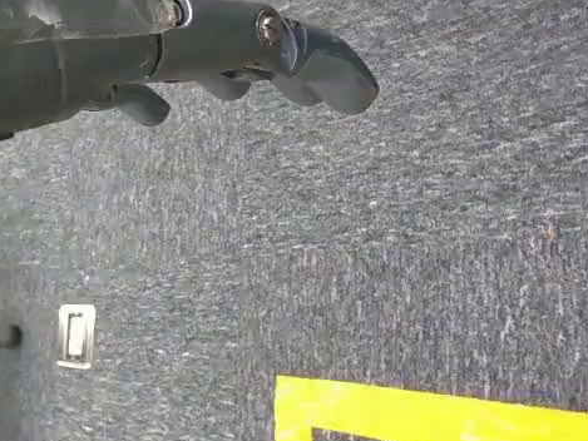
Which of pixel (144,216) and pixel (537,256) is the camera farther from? pixel (144,216)
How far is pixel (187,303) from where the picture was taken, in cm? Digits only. 81.0
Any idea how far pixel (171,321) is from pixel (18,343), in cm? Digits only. 47.4
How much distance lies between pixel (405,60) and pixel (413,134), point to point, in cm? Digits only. 9.5
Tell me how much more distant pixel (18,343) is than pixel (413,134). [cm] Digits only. 41.8
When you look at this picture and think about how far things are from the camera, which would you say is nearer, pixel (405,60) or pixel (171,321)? pixel (405,60)
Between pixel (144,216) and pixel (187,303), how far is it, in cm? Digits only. 18.4
